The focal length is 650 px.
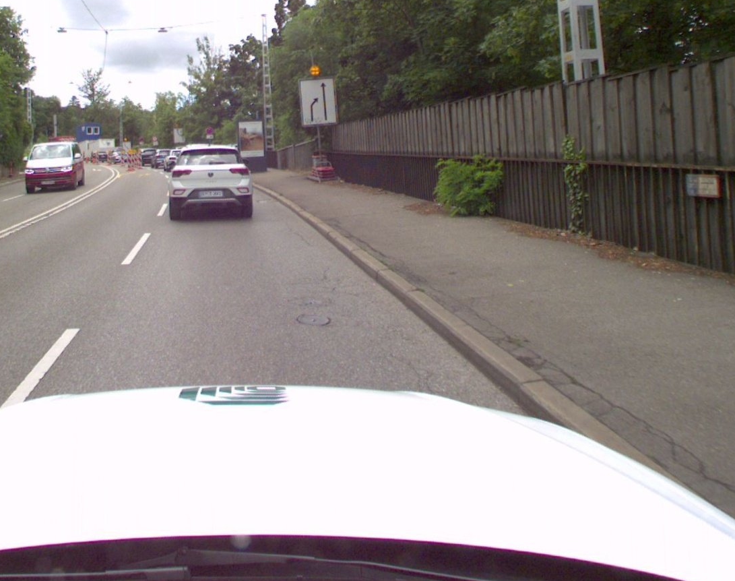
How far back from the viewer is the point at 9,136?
37611 millimetres

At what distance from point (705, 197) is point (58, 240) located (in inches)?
341

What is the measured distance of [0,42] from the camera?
131 feet

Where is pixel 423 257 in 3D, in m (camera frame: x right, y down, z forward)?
(0.58, -0.41, 7.87)

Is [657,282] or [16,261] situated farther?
[16,261]

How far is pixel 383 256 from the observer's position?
810 cm

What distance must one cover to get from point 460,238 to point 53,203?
12817mm

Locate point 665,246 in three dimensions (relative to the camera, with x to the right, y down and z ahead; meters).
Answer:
(2.89, -0.52, 7.47)

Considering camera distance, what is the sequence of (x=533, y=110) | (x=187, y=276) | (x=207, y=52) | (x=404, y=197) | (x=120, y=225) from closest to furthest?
(x=187, y=276) → (x=533, y=110) → (x=120, y=225) → (x=404, y=197) → (x=207, y=52)

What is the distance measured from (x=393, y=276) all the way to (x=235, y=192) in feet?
21.1

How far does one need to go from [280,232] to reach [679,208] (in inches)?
235

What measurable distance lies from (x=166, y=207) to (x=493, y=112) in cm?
832

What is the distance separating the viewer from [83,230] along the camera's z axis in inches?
443

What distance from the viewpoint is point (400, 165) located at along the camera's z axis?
15.8 m

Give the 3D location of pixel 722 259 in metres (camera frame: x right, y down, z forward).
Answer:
(3.06, -0.36, 6.76)

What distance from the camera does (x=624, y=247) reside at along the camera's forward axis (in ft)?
25.6

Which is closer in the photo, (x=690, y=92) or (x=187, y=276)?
(x=690, y=92)

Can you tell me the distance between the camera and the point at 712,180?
668 centimetres

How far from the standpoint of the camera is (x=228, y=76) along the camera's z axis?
2513 inches

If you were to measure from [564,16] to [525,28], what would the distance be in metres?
2.28

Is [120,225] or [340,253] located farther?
[120,225]

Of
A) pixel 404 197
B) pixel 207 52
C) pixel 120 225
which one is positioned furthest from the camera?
pixel 207 52

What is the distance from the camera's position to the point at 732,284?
609cm
